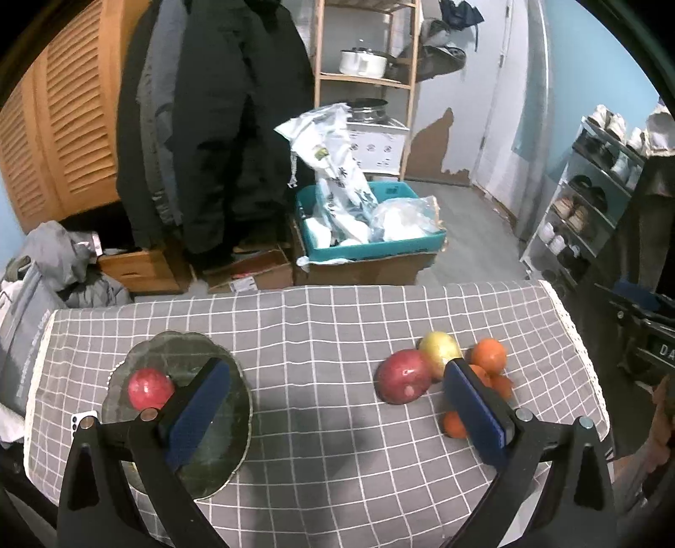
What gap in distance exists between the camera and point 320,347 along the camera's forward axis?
35.7cm

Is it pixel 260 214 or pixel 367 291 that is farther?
pixel 260 214

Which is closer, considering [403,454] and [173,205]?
[403,454]

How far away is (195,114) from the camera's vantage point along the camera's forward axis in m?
0.372

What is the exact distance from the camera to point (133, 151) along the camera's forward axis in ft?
1.300

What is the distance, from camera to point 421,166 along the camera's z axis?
1612 mm

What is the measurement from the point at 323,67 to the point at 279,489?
1.124 m

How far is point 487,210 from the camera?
1.519 metres

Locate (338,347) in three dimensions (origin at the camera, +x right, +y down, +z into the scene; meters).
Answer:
(0.003, 0.092, 0.367)

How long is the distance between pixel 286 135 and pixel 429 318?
438mm

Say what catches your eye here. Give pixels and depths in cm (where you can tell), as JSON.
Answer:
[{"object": "red apple", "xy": [150, 388], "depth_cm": 25.3}, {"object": "dark green glass plate", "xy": [177, 350]}, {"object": "white phone", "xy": [76, 418]}]

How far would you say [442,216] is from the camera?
1378 mm

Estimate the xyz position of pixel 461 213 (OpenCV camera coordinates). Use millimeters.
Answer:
(779, -441, 1432)

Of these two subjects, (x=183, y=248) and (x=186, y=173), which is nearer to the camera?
(x=186, y=173)

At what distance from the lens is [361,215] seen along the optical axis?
619 mm

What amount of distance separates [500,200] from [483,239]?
0.588 m

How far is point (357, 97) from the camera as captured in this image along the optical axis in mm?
835

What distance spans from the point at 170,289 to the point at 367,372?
804 mm
